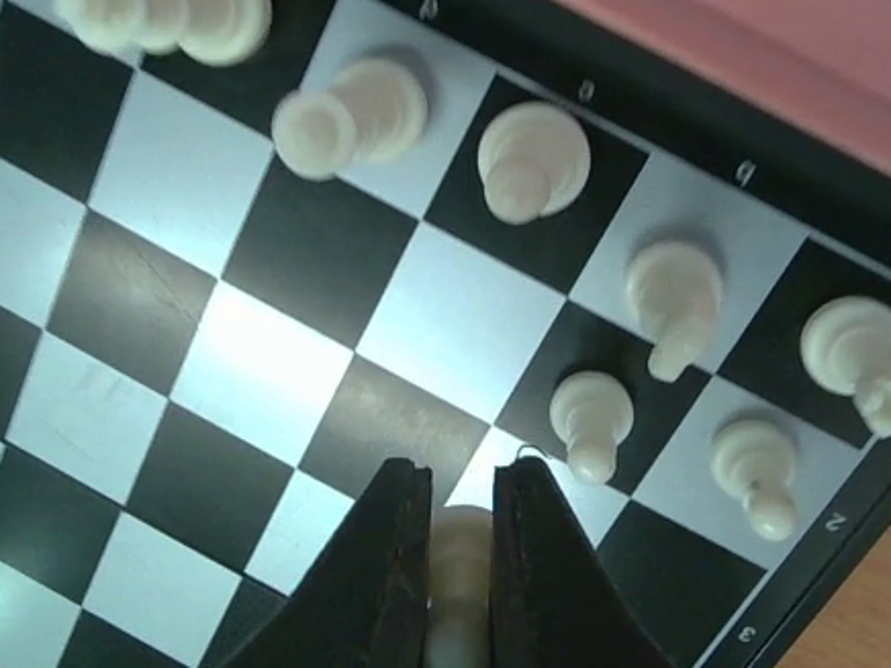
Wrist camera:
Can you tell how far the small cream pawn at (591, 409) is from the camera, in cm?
14.9 centimeters
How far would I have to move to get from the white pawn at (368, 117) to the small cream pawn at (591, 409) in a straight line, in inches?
2.7 inches
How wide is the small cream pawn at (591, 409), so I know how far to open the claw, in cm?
1.4 centimeters
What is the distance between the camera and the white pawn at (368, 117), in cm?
12.3 centimeters
